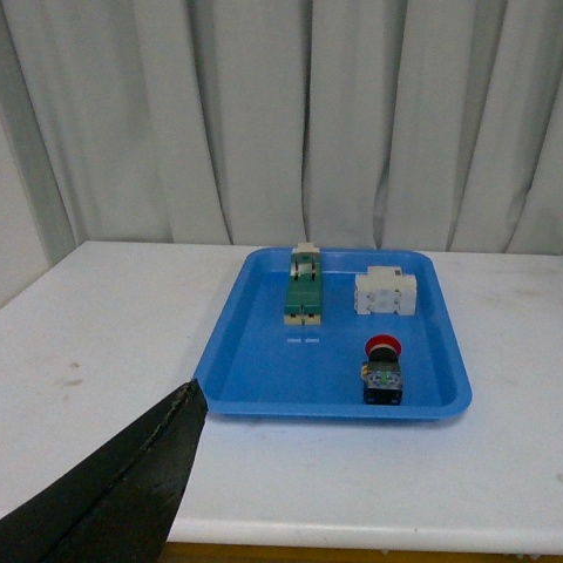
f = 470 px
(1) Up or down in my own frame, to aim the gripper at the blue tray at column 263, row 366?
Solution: It's down in the gripper's frame.
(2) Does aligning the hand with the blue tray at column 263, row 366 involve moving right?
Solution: No
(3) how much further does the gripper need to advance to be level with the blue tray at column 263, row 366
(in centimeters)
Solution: About 31.8 centimeters along the axis.
